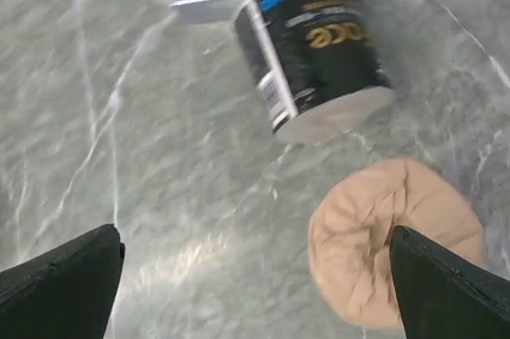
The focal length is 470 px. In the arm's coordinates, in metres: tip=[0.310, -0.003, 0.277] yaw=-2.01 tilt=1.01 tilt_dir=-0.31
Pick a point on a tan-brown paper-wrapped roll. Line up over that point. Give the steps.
Tan-brown paper-wrapped roll: at (396, 193)
Where the gripper would land: (313, 239)
Offset right in the image ≈ 0.052 m
Offset up in the image ≈ 0.028 m
Image right, in the arm's axes = (cos(yaw), sin(yaw)) = (cos(-2.01), sin(-2.01)) = (-0.425, -0.905)
Image up, in the arm's axes = (-sin(yaw), cos(yaw)) = (0.905, -0.425)
Move = offset right · image right + offset up · image up = 0.052 · (-0.425, -0.905) + 0.028 · (0.905, -0.425) = (0.003, -0.059) m
New position = tip + move = (0.310, -0.003) + (0.003, -0.059) = (0.313, -0.062) m
Length of the move = √(0.003² + (-0.059)²) = 0.059 m
Lined up before the move (within 0.02 m)? 0.059 ≥ 0.02, so no
